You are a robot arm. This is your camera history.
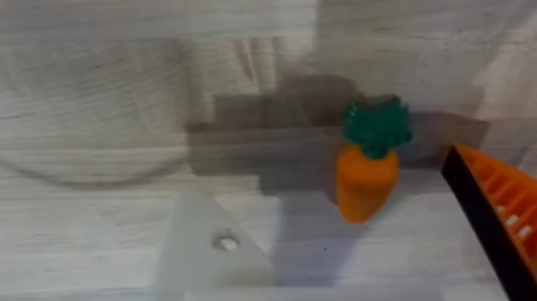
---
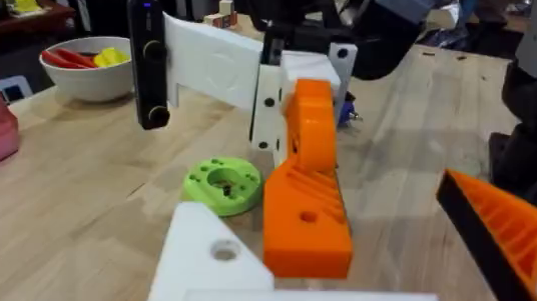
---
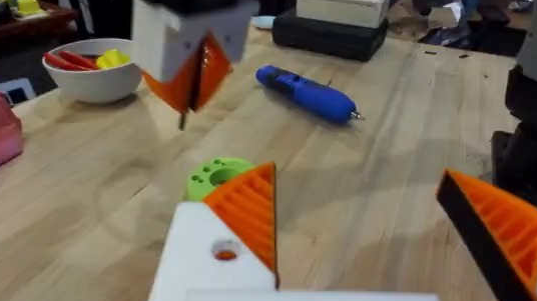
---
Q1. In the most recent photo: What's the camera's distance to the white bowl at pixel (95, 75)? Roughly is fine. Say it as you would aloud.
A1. fifty-four centimetres

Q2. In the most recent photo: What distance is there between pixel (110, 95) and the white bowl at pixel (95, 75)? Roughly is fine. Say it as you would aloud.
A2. five centimetres

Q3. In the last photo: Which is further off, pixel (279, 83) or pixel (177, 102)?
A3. pixel (279, 83)

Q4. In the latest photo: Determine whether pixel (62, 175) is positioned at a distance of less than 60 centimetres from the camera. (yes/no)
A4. yes

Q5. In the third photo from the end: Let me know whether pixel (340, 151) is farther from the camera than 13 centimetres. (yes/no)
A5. yes

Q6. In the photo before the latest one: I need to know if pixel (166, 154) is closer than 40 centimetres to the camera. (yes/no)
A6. no

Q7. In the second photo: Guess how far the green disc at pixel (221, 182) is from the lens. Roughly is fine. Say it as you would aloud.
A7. forty-three centimetres

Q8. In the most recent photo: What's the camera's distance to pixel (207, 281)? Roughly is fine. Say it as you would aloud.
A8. twelve centimetres

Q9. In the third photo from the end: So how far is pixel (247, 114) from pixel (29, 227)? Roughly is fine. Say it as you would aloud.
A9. fourteen centimetres

